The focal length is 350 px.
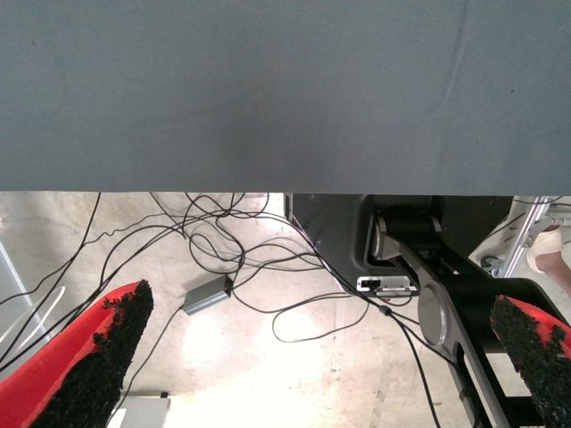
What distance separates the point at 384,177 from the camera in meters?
0.26

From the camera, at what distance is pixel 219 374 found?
71.91 inches

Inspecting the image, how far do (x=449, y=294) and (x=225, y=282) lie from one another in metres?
1.03

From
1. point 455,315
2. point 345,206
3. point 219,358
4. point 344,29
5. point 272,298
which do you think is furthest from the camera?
point 219,358

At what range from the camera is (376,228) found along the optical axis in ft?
3.05

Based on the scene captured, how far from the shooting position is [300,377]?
6.156 feet

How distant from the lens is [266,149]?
0.24 m

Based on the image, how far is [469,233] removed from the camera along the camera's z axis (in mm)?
986

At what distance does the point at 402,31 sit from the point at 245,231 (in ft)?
3.82

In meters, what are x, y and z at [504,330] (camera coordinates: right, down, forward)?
(0.058, 0.031, 0.093)

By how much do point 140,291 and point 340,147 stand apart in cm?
18.7

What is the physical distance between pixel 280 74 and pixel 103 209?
1.24m

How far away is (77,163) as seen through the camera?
244 millimetres

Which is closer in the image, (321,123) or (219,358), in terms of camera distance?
(321,123)

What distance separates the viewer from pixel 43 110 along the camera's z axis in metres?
0.22

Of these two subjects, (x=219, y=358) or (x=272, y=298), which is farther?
(x=219, y=358)

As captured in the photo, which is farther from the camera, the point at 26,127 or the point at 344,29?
the point at 26,127

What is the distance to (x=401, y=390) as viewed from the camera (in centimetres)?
197.7

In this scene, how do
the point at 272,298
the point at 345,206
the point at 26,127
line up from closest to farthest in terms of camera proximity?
the point at 26,127 → the point at 345,206 → the point at 272,298

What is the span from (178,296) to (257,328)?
0.40 m

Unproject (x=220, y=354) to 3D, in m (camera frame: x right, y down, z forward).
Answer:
(-0.356, 0.690, 1.739)

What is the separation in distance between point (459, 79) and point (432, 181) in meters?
0.07

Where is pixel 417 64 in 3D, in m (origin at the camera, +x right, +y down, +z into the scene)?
(0.081, -0.098, 0.220)
